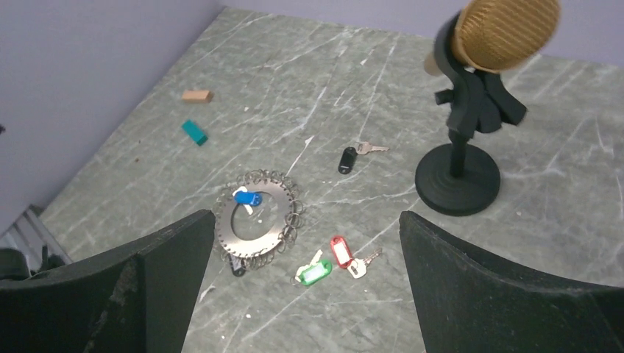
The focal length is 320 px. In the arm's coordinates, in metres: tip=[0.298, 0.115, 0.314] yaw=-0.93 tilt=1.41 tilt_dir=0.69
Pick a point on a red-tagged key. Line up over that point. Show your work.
Red-tagged key: at (341, 250)
Where the gripper would land: (387, 307)
Gap right in the picture ≈ -0.056 m
Gap up in the picture ≈ 0.078 m
Picture right, in the arm's axes = (cos(yaw), sin(yaw)) = (cos(-0.93), sin(-0.93)) = (0.598, -0.802)
Picture up, in the arm's axes = (-sin(yaw), cos(yaw)) = (0.802, 0.598)
Move = gap right × picture right + gap up × picture up = -0.056 × (0.598, -0.802) + 0.078 × (0.802, 0.598) = (0.029, 0.092) m
New position = tip + move = (0.298, 0.115) + (0.029, 0.092) = (0.327, 0.207) m
Distance to move = √(0.029² + 0.092²) = 0.096 m
Lined up before the move (within 0.02 m)? 0.096 ≥ 0.02, so no
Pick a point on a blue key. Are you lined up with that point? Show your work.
Blue key: at (243, 198)
Where the gripper would land: (387, 307)
Gap right in the picture ≈ -0.219 m
Gap up in the picture ≈ 0.182 m
Picture right, in the arm's axes = (cos(yaw), sin(yaw)) = (cos(-0.93), sin(-0.93)) = (0.598, -0.802)
Picture up, in the arm's axes = (-sin(yaw), cos(yaw)) = (0.802, 0.598)
Move = gap right × picture right + gap up × picture up = -0.219 × (0.598, -0.802) + 0.182 × (0.802, 0.598) = (0.015, 0.284) m
New position = tip + move = (0.298, 0.115) + (0.015, 0.284) = (0.313, 0.399) m
Distance to move = √(0.015² + 0.284²) = 0.284 m
Lined up (within 0.02 m)? 0.284 ≥ 0.02, so no
